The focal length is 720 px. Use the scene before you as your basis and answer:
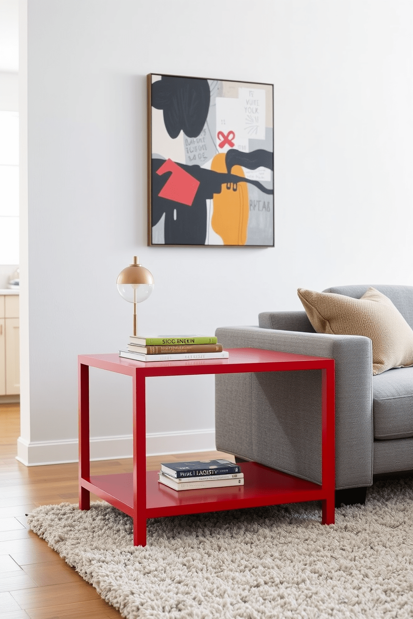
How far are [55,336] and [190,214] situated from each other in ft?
2.97

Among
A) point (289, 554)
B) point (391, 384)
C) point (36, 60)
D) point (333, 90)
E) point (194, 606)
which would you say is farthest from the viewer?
point (333, 90)

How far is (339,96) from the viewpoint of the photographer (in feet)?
13.2

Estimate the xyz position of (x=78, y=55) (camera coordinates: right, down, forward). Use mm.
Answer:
(-609, -1211, 3428)

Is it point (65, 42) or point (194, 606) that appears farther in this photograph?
point (65, 42)

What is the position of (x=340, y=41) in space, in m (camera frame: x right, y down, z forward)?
(0.75, -1.50, 4.03)

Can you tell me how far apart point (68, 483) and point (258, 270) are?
151cm

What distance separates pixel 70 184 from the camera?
135 inches

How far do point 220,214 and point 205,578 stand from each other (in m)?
2.17

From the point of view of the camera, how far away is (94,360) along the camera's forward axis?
95.0 inches

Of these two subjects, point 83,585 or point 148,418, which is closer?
point 83,585

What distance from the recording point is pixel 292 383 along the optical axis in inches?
102

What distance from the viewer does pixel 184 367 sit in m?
2.12

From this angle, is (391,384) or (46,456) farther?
(46,456)

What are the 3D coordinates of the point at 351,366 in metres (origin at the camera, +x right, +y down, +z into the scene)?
(0.49, 0.19, 2.43)

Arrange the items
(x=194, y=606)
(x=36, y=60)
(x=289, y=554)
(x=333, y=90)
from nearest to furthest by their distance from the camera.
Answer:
(x=194, y=606) → (x=289, y=554) → (x=36, y=60) → (x=333, y=90)

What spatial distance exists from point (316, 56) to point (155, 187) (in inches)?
49.1

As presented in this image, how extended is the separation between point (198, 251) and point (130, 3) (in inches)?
49.6

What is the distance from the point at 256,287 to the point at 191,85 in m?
1.09

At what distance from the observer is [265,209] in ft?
12.5

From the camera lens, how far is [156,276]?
361 cm

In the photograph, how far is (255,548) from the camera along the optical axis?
6.91ft

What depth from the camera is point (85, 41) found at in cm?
344
